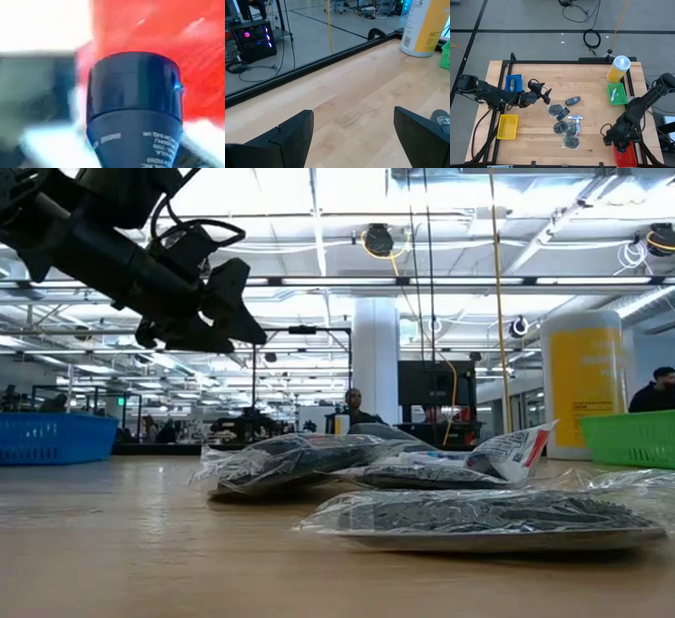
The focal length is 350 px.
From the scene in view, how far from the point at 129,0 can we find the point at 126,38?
0.077ft

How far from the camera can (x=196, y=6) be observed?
0.20m

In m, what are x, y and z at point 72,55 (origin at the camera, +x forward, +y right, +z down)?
(0.235, -0.026, -0.018)

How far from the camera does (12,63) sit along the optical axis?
233 millimetres

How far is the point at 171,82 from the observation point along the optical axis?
97 millimetres

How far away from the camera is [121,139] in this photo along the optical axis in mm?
88

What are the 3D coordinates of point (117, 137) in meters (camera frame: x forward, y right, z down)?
(0.088, 0.001, 0.013)

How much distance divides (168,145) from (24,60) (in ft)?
0.54

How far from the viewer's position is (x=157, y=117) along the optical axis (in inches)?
3.55

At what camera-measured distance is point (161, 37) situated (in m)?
0.21

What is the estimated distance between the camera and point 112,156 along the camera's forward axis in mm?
87

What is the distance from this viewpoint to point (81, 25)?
0.21 metres

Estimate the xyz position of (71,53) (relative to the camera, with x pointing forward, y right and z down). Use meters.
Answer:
(0.234, -0.027, -0.019)

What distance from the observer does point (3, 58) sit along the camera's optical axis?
0.23 m

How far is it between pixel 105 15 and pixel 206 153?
105 mm

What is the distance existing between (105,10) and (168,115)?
11.7 centimetres

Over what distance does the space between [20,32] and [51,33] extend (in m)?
0.02
